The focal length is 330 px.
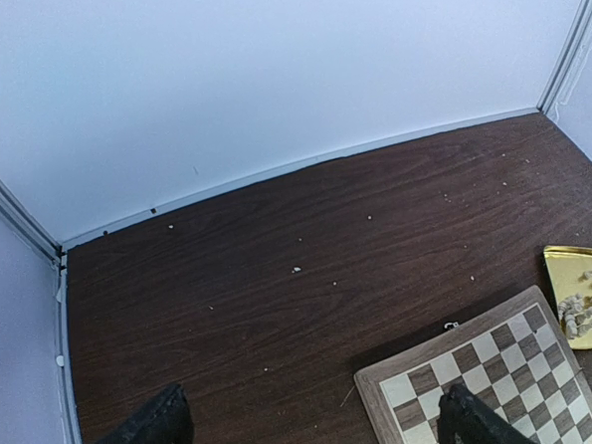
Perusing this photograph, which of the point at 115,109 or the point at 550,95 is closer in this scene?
the point at 115,109

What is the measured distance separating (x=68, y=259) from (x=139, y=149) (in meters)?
0.232

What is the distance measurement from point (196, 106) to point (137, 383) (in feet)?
1.257

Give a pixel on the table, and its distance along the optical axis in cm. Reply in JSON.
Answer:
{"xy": [284, 234], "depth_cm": 49.1}

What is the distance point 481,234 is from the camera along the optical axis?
0.472m

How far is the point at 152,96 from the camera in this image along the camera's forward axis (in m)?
0.406

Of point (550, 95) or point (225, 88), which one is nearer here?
point (225, 88)

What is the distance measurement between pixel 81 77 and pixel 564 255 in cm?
76.5

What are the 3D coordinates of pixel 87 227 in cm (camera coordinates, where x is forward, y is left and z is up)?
(52.4, 37.5, -0.7)

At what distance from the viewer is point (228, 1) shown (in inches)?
13.55

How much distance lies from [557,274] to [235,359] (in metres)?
0.500

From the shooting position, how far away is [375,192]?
1.734 feet

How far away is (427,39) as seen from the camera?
473 mm

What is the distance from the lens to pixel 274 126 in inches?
20.52

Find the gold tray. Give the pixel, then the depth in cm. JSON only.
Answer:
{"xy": [560, 261], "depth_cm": 42.9}

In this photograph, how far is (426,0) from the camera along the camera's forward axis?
41.4cm

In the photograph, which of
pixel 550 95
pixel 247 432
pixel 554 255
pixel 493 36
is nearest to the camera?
pixel 247 432

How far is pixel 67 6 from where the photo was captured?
0.267 m

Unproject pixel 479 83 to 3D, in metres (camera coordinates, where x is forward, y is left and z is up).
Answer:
(0.585, -0.376, 0.293)
